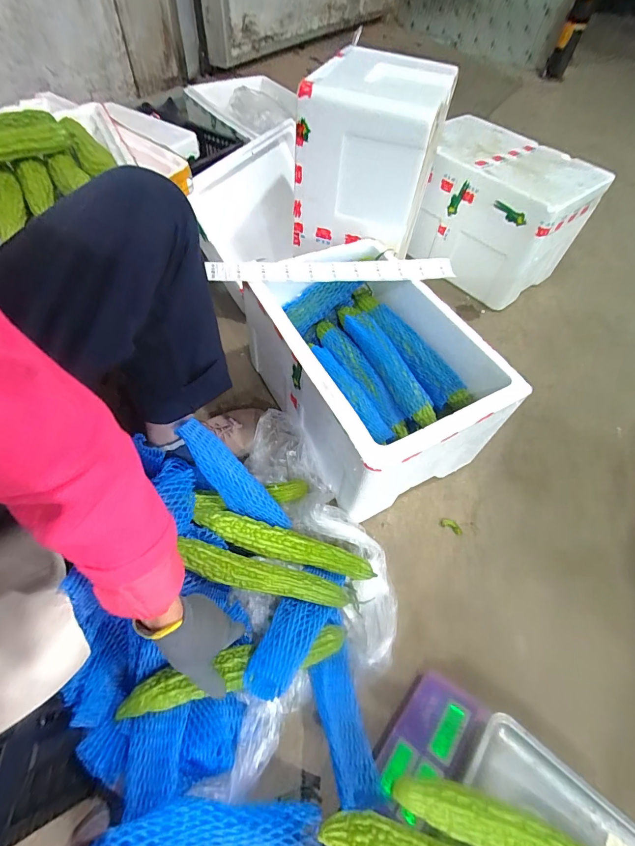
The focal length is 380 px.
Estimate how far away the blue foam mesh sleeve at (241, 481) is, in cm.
59.6
